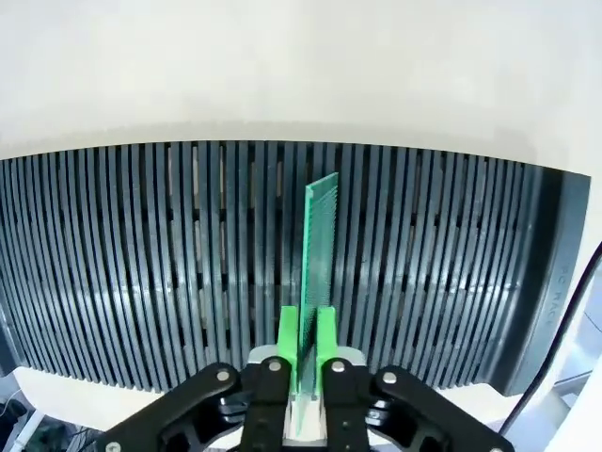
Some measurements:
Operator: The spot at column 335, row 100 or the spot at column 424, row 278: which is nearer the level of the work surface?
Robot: The spot at column 335, row 100 is lower.
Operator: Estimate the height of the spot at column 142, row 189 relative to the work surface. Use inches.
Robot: Its height is 0.7 inches.
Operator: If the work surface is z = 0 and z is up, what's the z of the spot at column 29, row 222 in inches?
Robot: It's 0.8 inches up.
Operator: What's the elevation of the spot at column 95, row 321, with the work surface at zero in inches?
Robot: It's 0.8 inches up.
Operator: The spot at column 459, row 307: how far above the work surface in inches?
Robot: It's 0.8 inches up.
